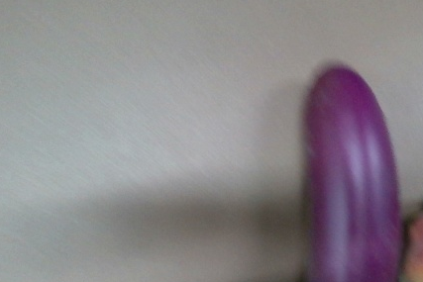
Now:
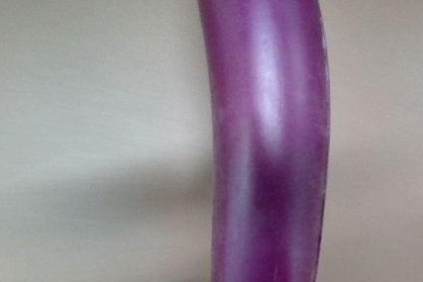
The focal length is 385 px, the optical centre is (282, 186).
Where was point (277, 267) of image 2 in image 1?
moved
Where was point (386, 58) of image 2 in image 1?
[191, 54]
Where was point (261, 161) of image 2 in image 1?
moved
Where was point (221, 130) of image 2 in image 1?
moved
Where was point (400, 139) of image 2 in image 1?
[208, 155]
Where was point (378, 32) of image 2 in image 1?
[181, 21]
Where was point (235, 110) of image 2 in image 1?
moved
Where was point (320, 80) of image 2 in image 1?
moved
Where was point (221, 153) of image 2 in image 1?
moved
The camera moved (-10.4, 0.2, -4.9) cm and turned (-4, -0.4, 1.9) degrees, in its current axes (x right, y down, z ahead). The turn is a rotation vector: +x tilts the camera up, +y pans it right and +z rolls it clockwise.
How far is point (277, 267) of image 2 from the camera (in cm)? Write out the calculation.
In image 1: it moved, so can't triangulate
Depth: about 11.2 cm
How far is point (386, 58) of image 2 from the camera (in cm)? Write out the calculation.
In image 1: (191, 54)
Lens distortion: small
Corrected for the turn = (191, 54) rotated by (4, 0.4, -1.9) degrees = (187, 27)
Shift in x = 187 - 386 = -199 px
Pixels from centre = 187 - 282 = -95 px
Depth = (focal length * move right - pixels from centre * move ahead) / shift = (385 * (-10.4) - (-95) * (-4.9)) / (-199) = (-4004 - 465.5) / (-199) = -4469.5 / (-199) = 22.5 cm
